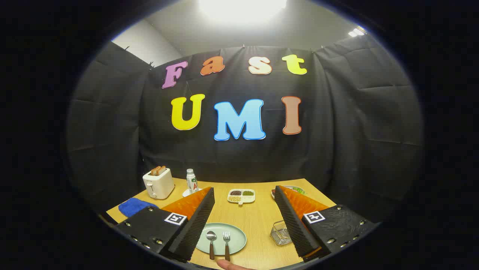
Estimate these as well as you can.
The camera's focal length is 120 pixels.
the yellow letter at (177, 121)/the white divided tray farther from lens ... The yellow letter
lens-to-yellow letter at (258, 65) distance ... 83.6 cm
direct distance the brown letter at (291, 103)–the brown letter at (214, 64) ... 76.2 cm
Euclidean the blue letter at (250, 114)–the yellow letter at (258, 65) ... 51.5 cm
